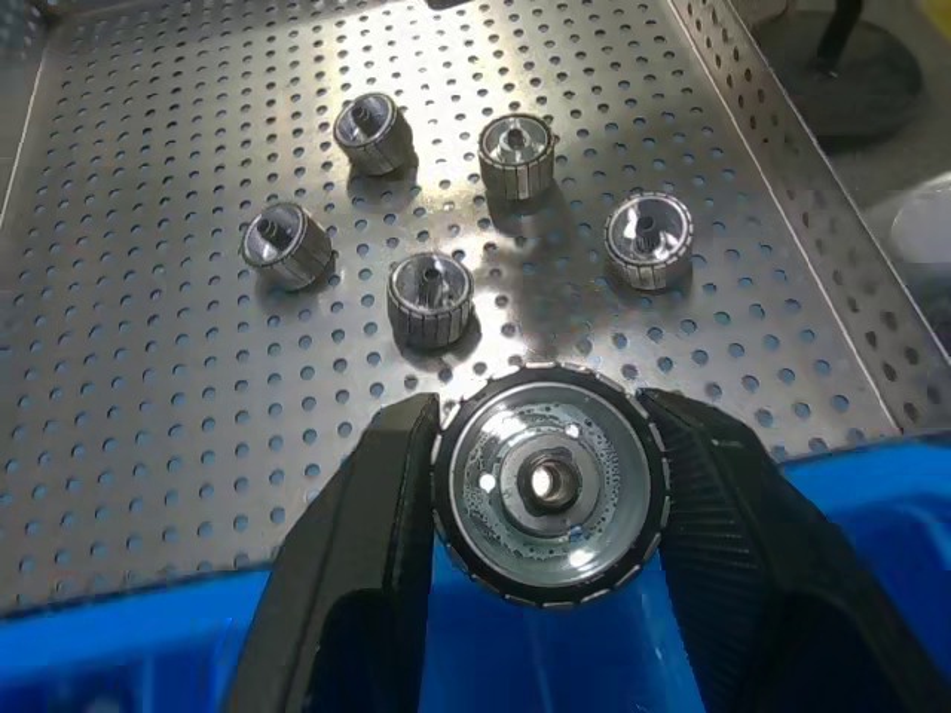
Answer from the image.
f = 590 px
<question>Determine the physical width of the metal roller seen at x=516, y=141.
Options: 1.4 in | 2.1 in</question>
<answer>1.4 in</answer>
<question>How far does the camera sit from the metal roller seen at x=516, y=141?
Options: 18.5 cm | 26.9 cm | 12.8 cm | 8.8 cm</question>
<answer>26.9 cm</answer>
